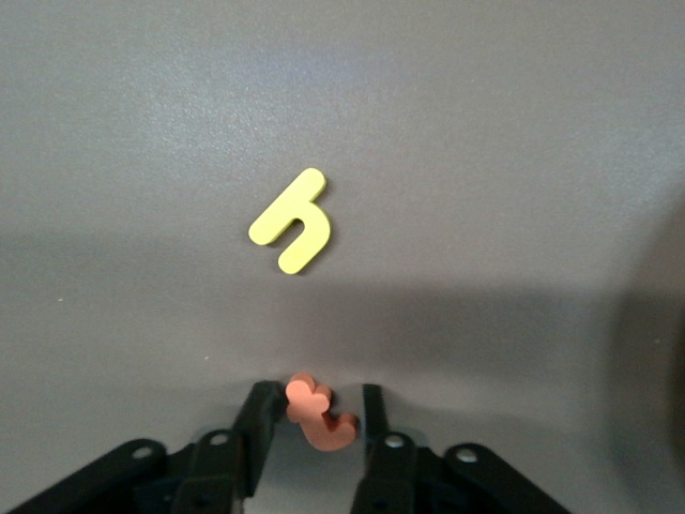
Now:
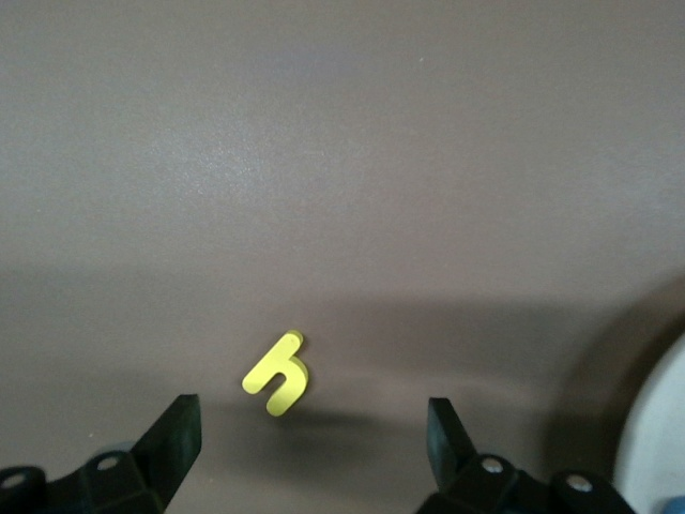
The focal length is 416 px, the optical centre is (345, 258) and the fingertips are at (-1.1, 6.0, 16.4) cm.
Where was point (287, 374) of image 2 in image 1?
[306, 222]
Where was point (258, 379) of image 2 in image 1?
[270, 226]
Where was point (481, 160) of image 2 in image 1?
out of view
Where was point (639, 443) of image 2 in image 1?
out of view
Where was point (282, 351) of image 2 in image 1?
[301, 191]
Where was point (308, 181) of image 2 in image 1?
out of view
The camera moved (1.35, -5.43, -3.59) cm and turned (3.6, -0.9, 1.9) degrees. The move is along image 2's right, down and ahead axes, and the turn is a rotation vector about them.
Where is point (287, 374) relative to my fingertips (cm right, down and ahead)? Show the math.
In image 1: (306, 222)
Lens distortion: small
With the camera's turn undone = (306, 222) rotated by (-3.6, 0.9, -1.9) degrees = (312, 249)
Parallax in y = 249 − 374 = -125 px
Pixels from centre = 249 − 258 = -9 px
Depth = (focal length × move down − pixels from centre × move ahead) / parallax = (416 × (-5.43) − (-9) × (-3.59)) / (-125) = (-2258.88 − 32.31) / (-125) = -2291.19 / (-125) = 18.3 cm
Right of the camera = (x − centre x) × depth / focal length = (287 − 345) × 18.3 / 416 = -2.6 cm
Down from the camera = (y − centre y) × depth / focal length = (374 − 258) × 18.3 / 416 = 5.1 cm
From the fingertips = (right, down, depth) − fingertips = (-2.6, 5.1, 18.3) − (-1.1, 6.0, 16.4) = (-1.5, -0.9, 1.9) cm
Is that point where the fingertips would close? no
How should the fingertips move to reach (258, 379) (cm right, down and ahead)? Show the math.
In image 1: (270, 226)
Lens distortion: small
With the camera's turn undone = (270, 226) rotated by (-3.6, 0.9, -1.9) degrees = (276, 255)
Parallax in y = 255 − 379 = -124 px
Pixels from centre = 255 − 258 = -3 px
Depth = (focal length × move down − pixels from centre × move ahead) / parallax = (416 × (-5.43) − (-3) × (-3.59)) / (-124) = (-2258.88 − 10.77) / (-124) = -2269.65 / (-124) = 18.3 cm
Right of the camera = (x − centre x) × depth / focal length = (258 − 345) × 18.3 / 416 = -3.8 cm
Down from the camera = (y − centre y) × depth / focal length = (379 − 258) × 18.3 / 416 = 5.3 cm
From the fingertips = (right, down, depth) − fingertips = (-3.8, 5.3, 18.3) − (-1.1, 6.0, 16.4) = (-2.7, -0.7, 1.9) cm
Is that point where the fingertips would close? no
